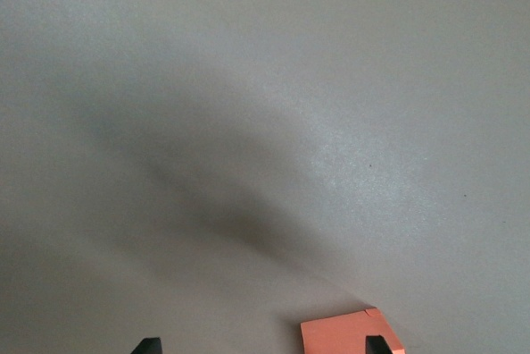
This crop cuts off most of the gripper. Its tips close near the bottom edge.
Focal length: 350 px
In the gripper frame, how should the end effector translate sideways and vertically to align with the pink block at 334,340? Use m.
0.044 to the right and 0.034 down
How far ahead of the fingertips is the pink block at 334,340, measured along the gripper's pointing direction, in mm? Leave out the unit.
70
